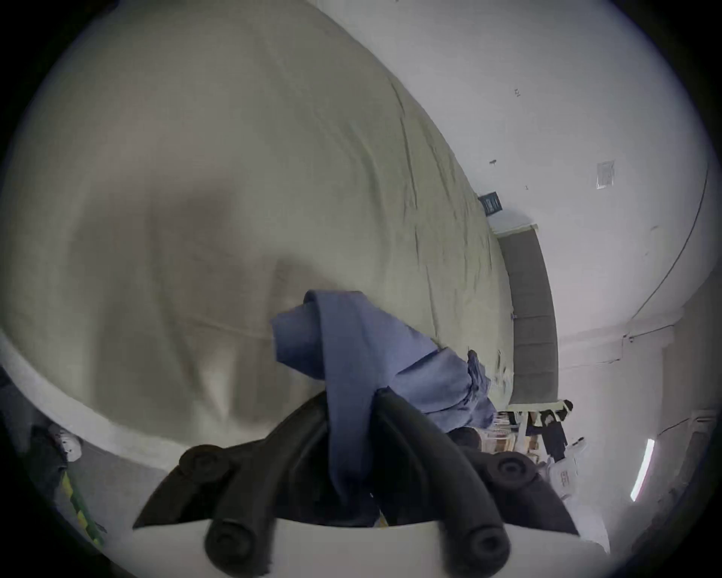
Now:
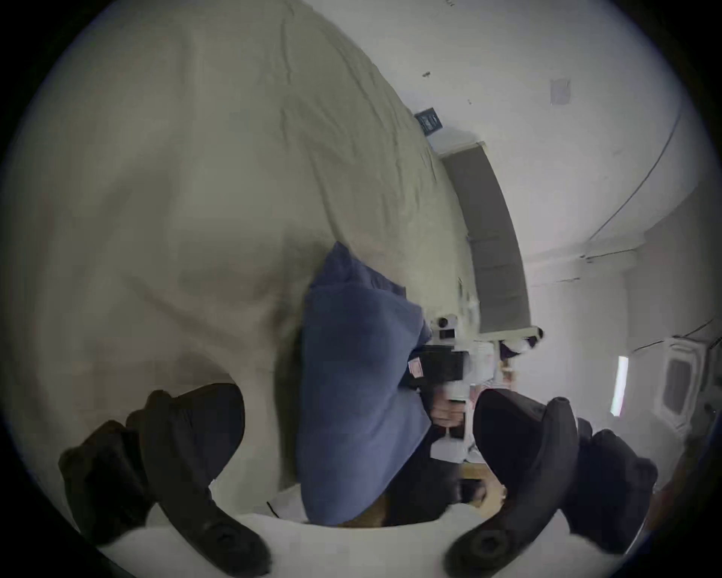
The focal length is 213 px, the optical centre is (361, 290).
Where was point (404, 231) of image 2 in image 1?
[461, 311]
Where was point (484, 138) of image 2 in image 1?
[537, 221]
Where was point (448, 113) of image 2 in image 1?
[507, 197]
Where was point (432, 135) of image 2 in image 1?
[492, 216]
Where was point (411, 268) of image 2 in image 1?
[462, 335]
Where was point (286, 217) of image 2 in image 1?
[415, 303]
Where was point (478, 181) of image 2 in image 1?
[528, 264]
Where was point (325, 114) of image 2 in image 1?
[429, 236]
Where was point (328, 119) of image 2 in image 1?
[430, 239]
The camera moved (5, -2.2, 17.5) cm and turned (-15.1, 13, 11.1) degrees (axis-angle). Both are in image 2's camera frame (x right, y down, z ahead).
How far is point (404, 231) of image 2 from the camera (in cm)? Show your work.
Same point in image 1: (461, 311)
Lens distortion: too large to triangulate
Estimated depth ≈ 30.4 cm
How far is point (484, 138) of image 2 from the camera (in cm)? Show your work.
Same point in image 1: (537, 221)
Lens distortion: too large to triangulate
Estimated depth ≈ 100.3 cm
